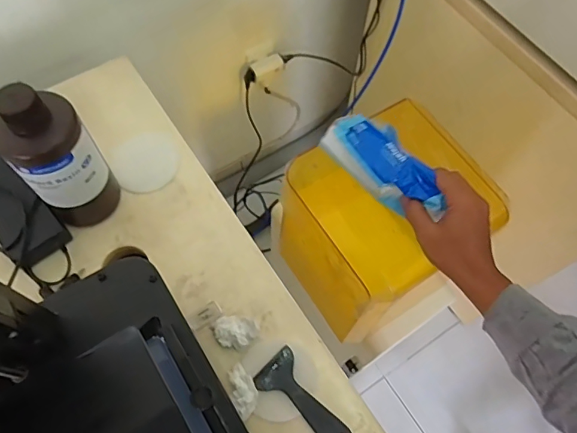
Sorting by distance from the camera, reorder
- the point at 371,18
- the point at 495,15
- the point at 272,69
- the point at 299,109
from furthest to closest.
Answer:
the point at 299,109 → the point at 272,69 → the point at 371,18 → the point at 495,15

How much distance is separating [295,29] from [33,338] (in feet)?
3.298

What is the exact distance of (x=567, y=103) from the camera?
74.1 centimetres

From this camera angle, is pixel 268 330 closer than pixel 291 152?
Yes

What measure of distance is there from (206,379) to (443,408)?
3.537ft

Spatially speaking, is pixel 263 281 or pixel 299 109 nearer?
pixel 263 281

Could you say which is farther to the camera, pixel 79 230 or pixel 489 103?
pixel 489 103

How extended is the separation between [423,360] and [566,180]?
67.7 cm

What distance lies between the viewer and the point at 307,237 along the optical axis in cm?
73.1

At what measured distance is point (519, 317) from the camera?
46.4 cm

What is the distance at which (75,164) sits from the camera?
0.509 metres

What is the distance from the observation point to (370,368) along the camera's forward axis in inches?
52.72

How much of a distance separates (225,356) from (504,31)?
688mm

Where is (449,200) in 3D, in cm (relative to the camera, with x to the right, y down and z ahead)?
(18.5, -1.9, 53.6)

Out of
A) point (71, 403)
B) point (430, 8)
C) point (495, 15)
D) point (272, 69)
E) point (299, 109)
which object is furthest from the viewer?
point (299, 109)

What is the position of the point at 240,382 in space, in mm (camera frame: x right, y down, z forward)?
(-53, 182, 511)

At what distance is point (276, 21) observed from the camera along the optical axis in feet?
3.649

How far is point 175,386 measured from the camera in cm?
39.7

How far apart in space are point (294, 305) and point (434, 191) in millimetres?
217

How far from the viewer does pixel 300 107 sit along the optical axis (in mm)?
1467

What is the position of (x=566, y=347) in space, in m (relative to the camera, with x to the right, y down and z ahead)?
(0.261, 0.123, 0.436)

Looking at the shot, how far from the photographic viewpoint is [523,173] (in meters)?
0.932

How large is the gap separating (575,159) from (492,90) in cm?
19.4
